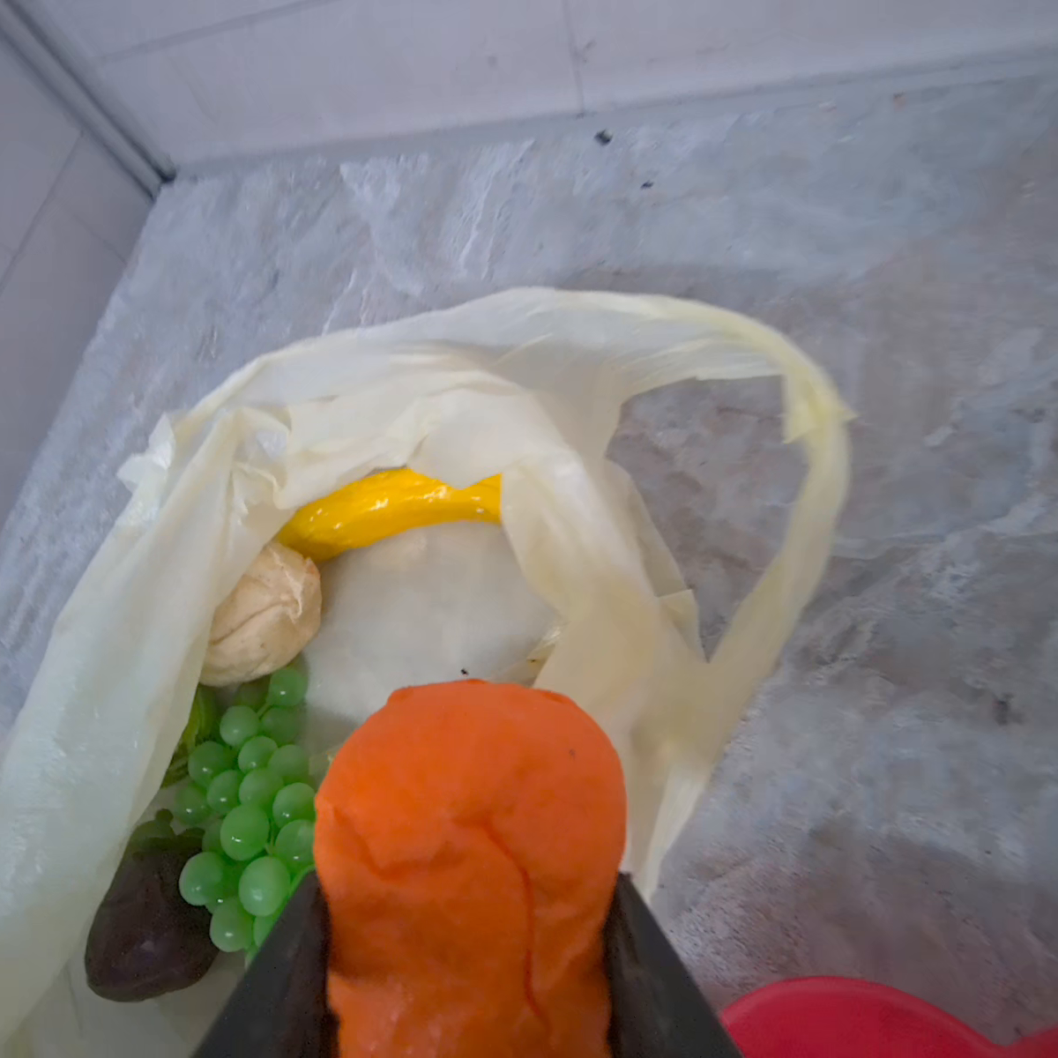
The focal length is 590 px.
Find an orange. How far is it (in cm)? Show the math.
Position in the image: (467, 788)
Edges: (316, 868), (616, 868)
Size in the image = 616 - 316 = 300 px
Actual size ≈ 4.0 cm
Distance from the camera = focal length × actual size / size in the image = 590 × 4.0 / 300 = 7.9 cm
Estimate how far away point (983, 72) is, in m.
0.278
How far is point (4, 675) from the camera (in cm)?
40.8
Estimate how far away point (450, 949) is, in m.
0.074
